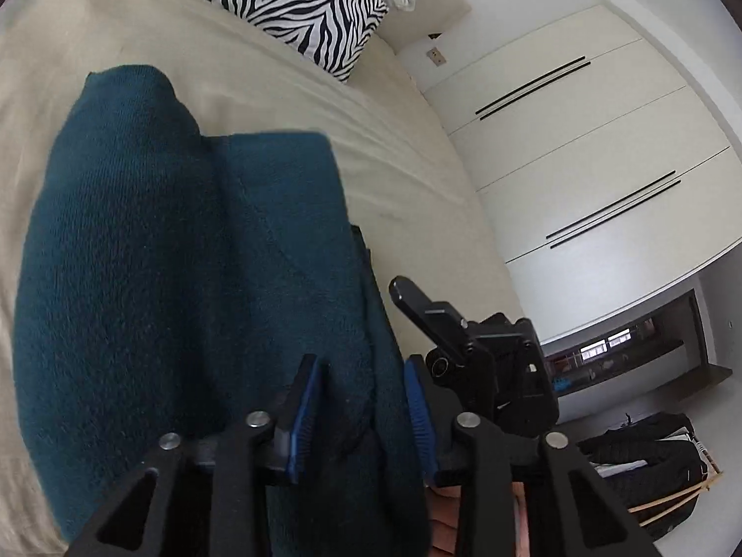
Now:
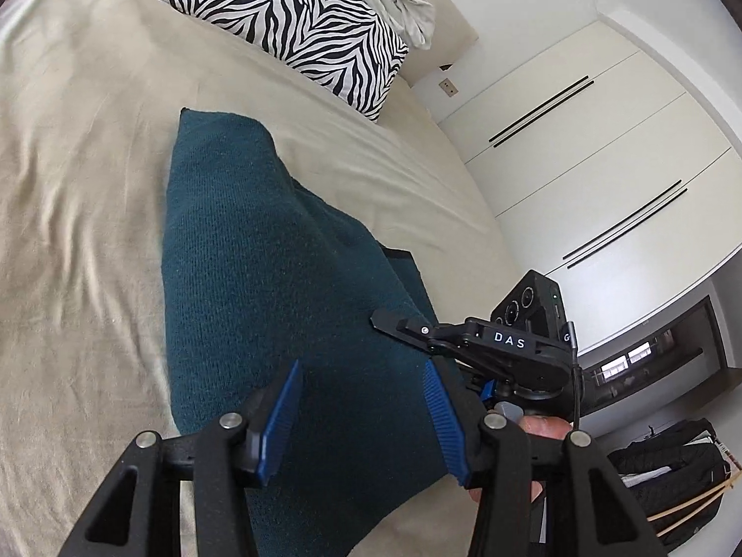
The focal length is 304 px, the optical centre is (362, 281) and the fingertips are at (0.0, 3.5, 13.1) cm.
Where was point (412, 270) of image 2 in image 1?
[358, 248]
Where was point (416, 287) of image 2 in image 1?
[360, 268]
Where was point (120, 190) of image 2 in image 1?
[13, 175]
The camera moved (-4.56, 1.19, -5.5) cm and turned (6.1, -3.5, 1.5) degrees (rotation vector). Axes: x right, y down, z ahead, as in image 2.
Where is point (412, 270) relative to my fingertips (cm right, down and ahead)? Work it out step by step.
Same point in image 1: (358, 248)
Lens distortion: small
With the camera's turn undone = (358, 248) rotated by (-6.1, 3.5, -1.5) degrees = (376, 280)
Parallax in x = 376 - 412 = -36 px
Pixels from centre = 376 - 362 = 14 px
Depth = (focal length × move right - pixels from centre × move ahead) / parallax = (304 × (-4.56) - 14 × (-5.5)) / (-36) = (-1386.24 - (-77)) / (-36) = -1309.24 / (-36) = 36.4 cm
Right of the camera = (x - centre x) × depth / focal length = (412 - 362) × 36.4 / 304 = 6.0 cm
Down from the camera = (y - centre y) × depth / focal length = (270 - 281) × 36.4 / 304 = -1.3 cm
From the fingertips = (right, down, depth) - fingertips = (6.0, -1.3, 36.4) - (0.0, 3.5, 13.1) = (6.0, -4.8, 23.3) cm
Between the fingers? no
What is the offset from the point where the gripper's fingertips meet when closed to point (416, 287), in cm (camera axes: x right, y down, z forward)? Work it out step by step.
Same point in image 1: (360, 268)
Lens distortion: small
With the camera's turn undone = (360, 268) rotated by (-6.1, 3.5, -1.5) degrees = (379, 300)
Parallax in x = 379 - 416 = -37 px
Pixels from centre = 379 - 362 = 17 px
Depth = (focal length × move right - pixels from centre × move ahead) / parallax = (304 × (-4.56) - 17 × (-5.5)) / (-37) = (-1386.24 - (-93.5)) / (-37) = -1292.74 / (-37) = 34.9 cm
Right of the camera = (x - centre x) × depth / focal length = (416 - 362) × 34.9 / 304 = 6.2 cm
Down from the camera = (y - centre y) × depth / focal length = (287 - 281) × 34.9 / 304 = 0.7 cm
From the fingertips = (right, down, depth) - fingertips = (6.2, 0.7, 34.9) - (0.0, 3.5, 13.1) = (6.2, -2.8, 21.8) cm
Between the fingers? no
